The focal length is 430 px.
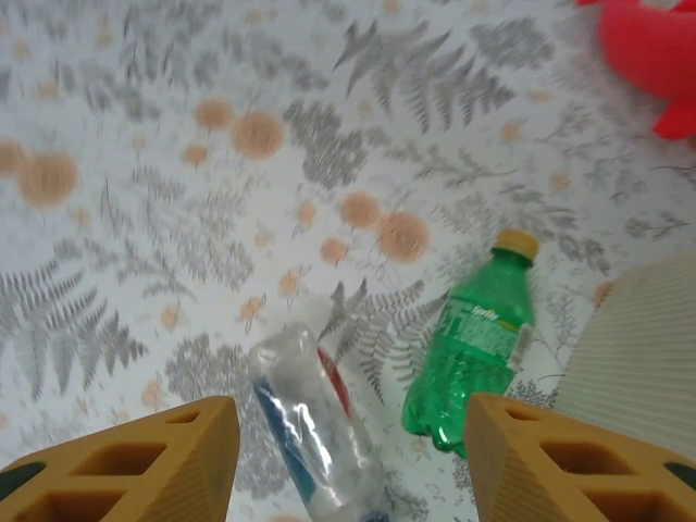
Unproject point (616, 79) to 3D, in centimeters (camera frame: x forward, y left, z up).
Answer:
(37.3, -23.5, 15.9)

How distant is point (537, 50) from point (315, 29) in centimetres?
19.7

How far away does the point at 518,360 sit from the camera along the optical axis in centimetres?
28.1

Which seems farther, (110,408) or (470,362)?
(110,408)

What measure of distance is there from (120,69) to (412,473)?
406mm

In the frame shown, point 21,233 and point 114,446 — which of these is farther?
point 21,233

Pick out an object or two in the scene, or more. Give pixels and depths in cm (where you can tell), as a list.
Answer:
- clear bottle (310, 424)
- green bottle (473, 355): 27.4 cm

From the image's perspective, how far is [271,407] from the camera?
279mm

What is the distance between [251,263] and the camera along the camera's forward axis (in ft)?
1.112

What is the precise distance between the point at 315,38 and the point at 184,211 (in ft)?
0.618

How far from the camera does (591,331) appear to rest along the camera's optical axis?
322 millimetres

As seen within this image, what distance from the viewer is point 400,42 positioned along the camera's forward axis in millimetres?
374

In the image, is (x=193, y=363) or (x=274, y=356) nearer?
(x=274, y=356)

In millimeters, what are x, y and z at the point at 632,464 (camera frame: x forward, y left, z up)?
(63, -42, -30)

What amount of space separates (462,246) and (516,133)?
11.1 cm

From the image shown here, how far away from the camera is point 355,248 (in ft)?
1.126

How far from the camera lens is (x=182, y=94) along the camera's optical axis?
0.361 meters

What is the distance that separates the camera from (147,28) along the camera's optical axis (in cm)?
37.0
